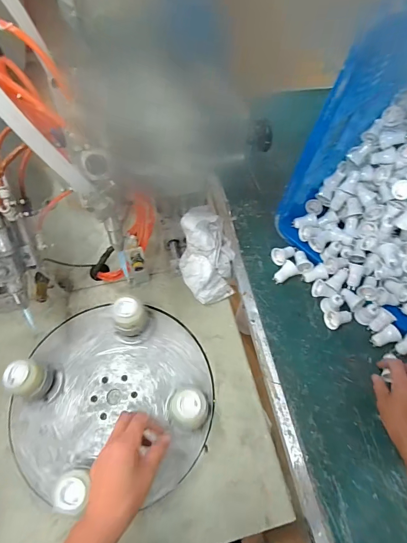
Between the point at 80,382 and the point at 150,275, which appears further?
the point at 150,275

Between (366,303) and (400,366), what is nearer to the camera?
(400,366)

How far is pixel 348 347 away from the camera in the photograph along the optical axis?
1.915 ft

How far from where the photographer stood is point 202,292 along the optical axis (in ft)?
2.092

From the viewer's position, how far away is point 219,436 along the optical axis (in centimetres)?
55.6

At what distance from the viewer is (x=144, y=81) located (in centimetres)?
66.1

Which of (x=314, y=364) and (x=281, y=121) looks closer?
(x=314, y=364)

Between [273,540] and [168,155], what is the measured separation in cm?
118.7

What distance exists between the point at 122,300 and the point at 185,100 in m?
0.449

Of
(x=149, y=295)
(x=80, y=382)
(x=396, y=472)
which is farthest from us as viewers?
(x=149, y=295)

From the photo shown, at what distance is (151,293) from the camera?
2.220 ft

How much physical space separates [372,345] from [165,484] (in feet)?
1.383

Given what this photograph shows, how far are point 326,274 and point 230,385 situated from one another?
0.273 meters

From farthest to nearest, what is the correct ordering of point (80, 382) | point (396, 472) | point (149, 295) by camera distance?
1. point (149, 295)
2. point (80, 382)
3. point (396, 472)

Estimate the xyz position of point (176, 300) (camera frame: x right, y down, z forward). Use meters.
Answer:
(-0.054, 0.058, 0.672)

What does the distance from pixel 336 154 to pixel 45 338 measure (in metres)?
0.668

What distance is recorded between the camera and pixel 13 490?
0.512m

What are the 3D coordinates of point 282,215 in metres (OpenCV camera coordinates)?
(0.154, -0.110, 0.641)

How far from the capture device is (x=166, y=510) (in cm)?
50.8

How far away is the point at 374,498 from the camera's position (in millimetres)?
485

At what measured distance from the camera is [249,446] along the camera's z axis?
1.804 ft

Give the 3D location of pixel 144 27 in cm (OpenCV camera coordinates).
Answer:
(-11.2, -46.0, 62.2)

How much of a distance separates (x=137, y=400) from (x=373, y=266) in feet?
1.637
